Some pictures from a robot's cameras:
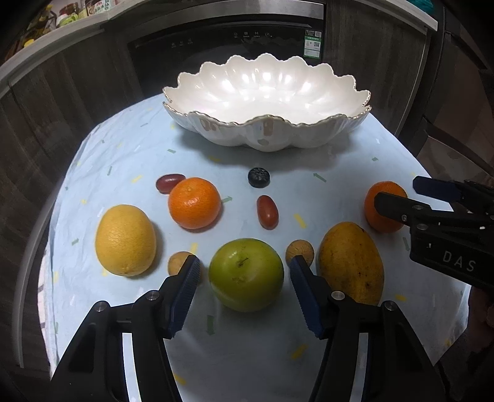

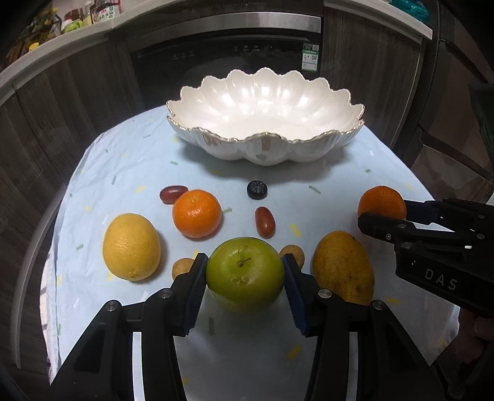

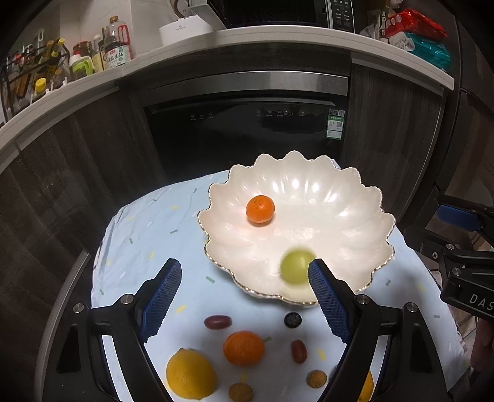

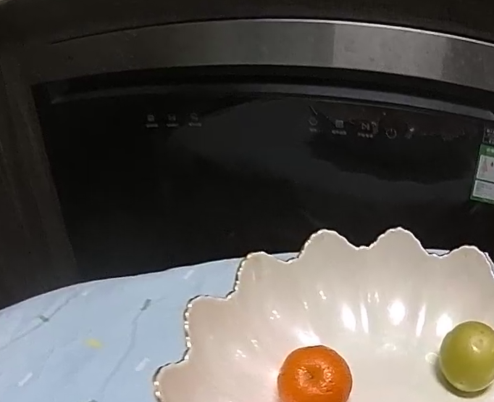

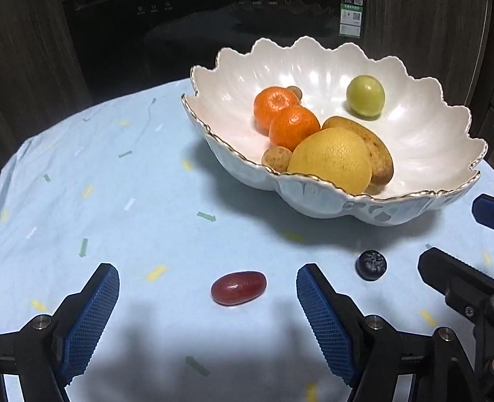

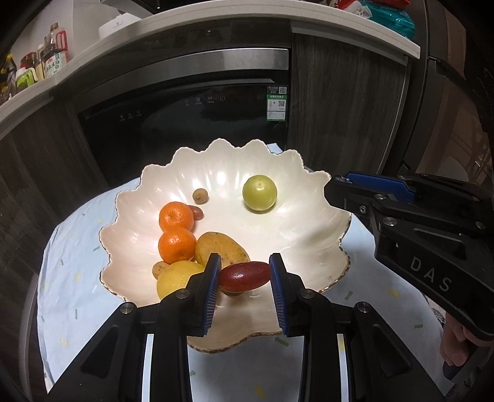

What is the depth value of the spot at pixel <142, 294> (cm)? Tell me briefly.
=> I'd estimate 16.1 cm.
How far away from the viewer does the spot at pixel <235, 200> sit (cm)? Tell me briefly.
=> 28.3 cm.
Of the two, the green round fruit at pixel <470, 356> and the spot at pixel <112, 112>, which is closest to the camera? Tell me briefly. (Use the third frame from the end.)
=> The green round fruit at pixel <470, 356>.
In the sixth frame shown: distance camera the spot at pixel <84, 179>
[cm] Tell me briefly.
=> Close to 46.0 cm.
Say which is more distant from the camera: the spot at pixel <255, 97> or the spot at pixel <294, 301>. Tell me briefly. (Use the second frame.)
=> Looks like the spot at pixel <255, 97>.
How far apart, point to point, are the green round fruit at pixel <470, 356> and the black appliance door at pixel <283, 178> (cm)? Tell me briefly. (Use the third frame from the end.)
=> Just about 30.6 cm.
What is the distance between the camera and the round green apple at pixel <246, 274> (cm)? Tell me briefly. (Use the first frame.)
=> It's 9.8 cm away.
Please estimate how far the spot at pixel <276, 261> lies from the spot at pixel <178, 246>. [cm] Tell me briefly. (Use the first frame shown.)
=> It's about 9.1 cm.
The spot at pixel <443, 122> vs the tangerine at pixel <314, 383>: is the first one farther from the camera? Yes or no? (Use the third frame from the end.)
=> Yes.
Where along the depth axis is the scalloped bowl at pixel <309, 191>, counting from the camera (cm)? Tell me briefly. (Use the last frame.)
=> Close to 24.0 cm.
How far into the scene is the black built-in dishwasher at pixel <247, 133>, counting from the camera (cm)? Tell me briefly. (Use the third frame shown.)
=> Looks like 49.5 cm.
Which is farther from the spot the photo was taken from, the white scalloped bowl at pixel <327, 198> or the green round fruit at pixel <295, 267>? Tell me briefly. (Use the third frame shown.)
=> The white scalloped bowl is more distant.
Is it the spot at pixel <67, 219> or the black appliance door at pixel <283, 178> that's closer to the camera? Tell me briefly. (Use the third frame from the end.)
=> The black appliance door at pixel <283, 178> sits closer.
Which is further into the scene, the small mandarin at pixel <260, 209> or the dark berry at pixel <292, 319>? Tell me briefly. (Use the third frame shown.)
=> The small mandarin is further away.
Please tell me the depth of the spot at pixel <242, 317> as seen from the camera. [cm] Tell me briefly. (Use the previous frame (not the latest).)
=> Roughly 15.5 cm from the viewpoint.
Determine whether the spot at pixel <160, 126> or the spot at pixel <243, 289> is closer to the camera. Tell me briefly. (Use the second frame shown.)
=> The spot at pixel <243, 289> is nearer.
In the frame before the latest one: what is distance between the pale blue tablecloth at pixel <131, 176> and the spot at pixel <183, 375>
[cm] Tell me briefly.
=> Approximately 17.7 cm.
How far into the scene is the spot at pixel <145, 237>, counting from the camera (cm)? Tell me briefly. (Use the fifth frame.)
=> About 19.1 cm.
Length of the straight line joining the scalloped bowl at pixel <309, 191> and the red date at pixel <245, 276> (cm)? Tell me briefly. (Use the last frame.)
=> About 17.2 cm apart.
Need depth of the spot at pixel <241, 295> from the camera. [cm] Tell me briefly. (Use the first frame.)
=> It's about 9.7 cm away.
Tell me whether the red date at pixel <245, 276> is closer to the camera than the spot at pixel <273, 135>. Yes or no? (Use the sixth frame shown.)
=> Yes.
